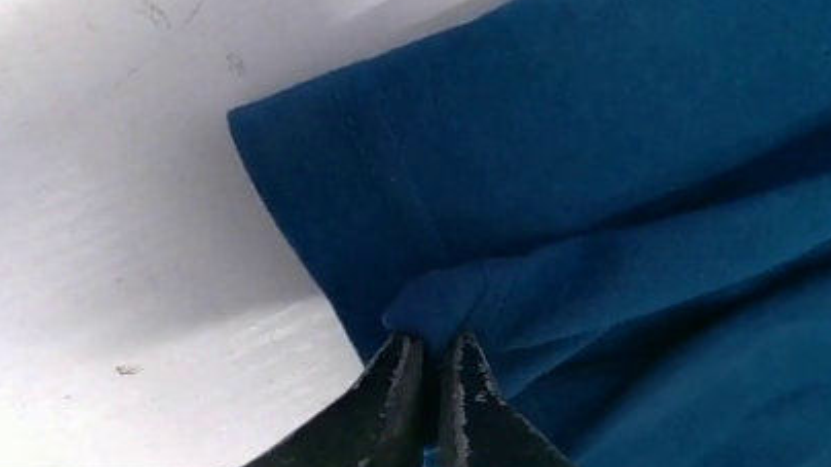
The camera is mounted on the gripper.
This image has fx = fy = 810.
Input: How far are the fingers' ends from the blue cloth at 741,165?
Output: From the end effector fingertips to the blue cloth at 741,165 it is 77 mm.
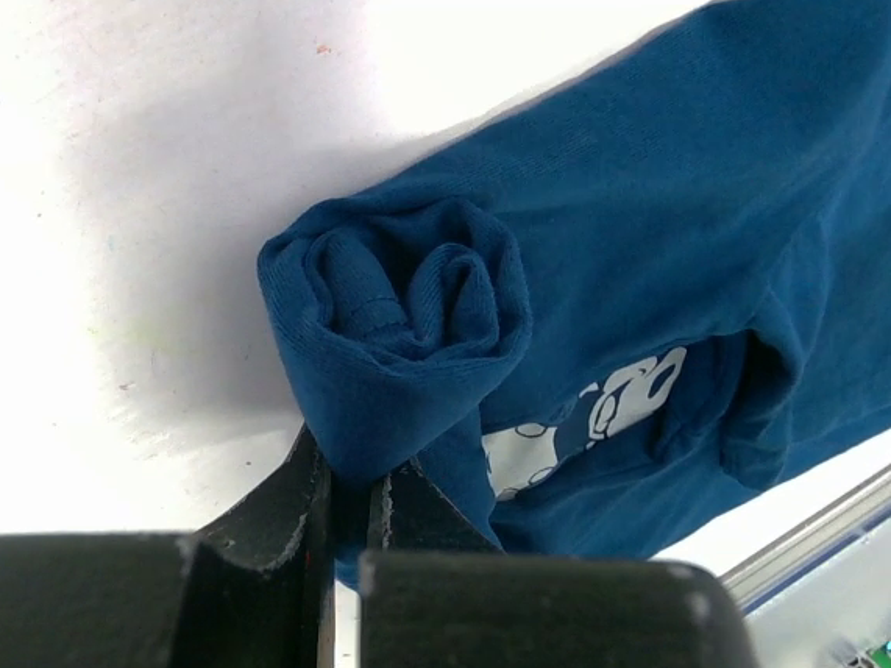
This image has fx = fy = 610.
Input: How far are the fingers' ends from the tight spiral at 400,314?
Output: From the end effector fingertips to the tight spiral at 400,314 it is 42 mm.
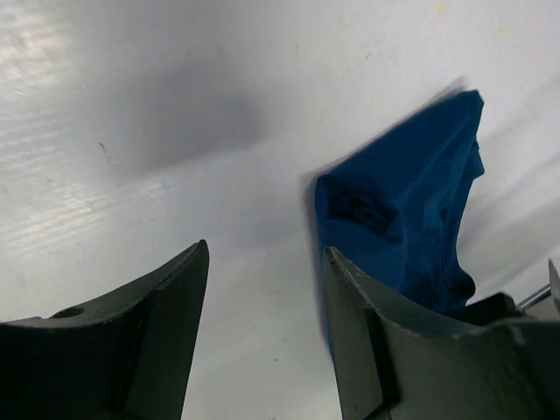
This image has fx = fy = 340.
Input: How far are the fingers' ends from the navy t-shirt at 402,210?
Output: From the end effector fingertips to the navy t-shirt at 402,210 it is 158 mm.
